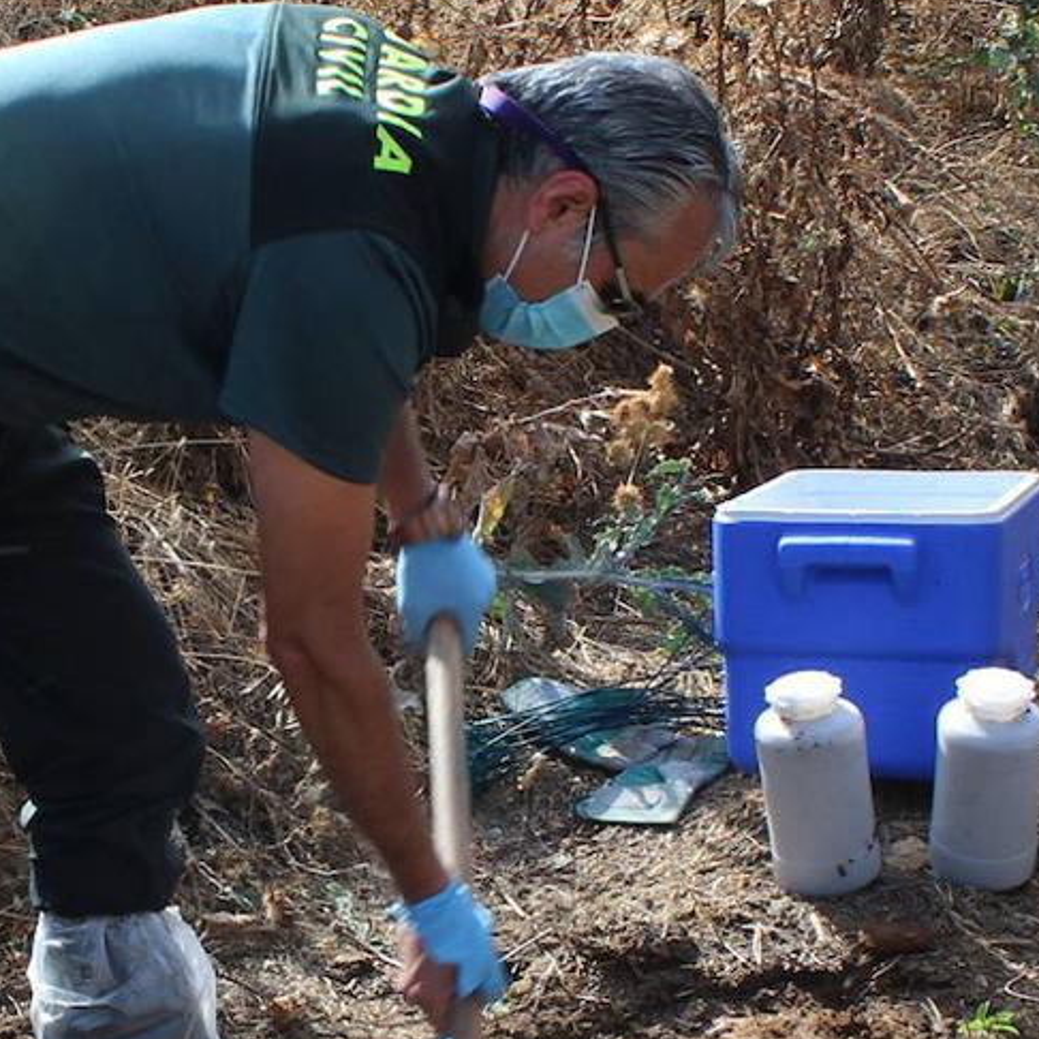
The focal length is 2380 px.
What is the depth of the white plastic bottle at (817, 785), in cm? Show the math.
Endpoints: (802, 670), (830, 896)
True size ≈ 37.9 cm
Size in pixels = sqrt((830 - 802)^2 + (896 - 670)^2) = 228 px
Depth = focal length * true size / size in pixels = 2380 * 37.9 / 228 = 395.6 cm
